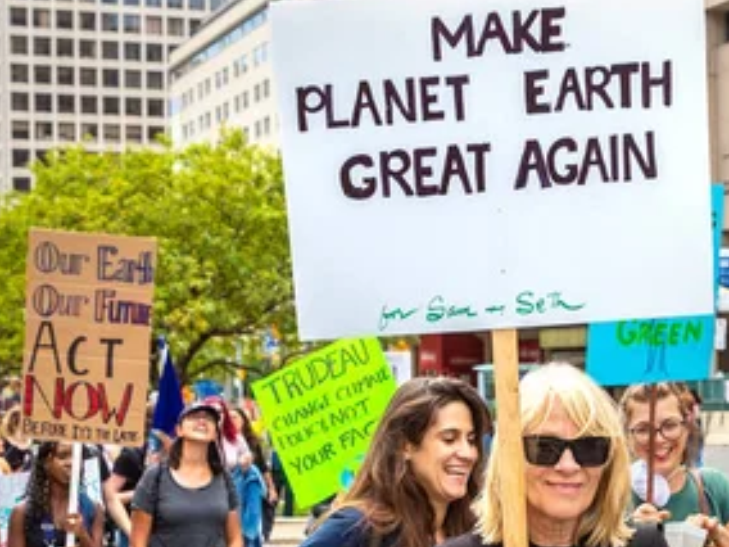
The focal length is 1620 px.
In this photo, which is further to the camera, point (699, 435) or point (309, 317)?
point (699, 435)

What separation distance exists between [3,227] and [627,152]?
46830 millimetres

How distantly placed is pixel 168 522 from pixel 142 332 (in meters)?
1.80

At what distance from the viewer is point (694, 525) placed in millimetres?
4793

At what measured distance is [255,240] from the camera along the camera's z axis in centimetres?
3808

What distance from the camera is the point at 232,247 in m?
37.5

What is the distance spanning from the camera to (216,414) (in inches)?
308

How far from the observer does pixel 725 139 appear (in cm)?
5459

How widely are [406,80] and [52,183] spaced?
1672 inches

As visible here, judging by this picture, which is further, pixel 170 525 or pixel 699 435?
pixel 170 525

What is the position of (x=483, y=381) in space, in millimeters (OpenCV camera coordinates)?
(3244, 2930, 44008)

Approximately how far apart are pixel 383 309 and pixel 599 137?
24.2 inches

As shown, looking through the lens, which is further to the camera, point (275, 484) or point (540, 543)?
point (275, 484)

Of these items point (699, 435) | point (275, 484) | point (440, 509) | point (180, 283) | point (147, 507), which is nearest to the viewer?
point (440, 509)

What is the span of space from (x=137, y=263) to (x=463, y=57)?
6122 millimetres

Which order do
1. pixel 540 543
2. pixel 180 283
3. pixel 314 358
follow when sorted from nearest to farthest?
1. pixel 540 543
2. pixel 314 358
3. pixel 180 283

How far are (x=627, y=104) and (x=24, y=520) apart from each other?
16.4 ft

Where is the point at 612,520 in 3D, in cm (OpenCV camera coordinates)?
(49, 49, 318)

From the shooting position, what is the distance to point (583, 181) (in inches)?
142

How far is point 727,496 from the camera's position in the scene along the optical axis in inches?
201

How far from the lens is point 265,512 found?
52.6ft

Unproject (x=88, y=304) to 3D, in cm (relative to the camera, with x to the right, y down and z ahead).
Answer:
(-159, 18, 951)

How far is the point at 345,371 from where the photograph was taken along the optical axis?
392 inches
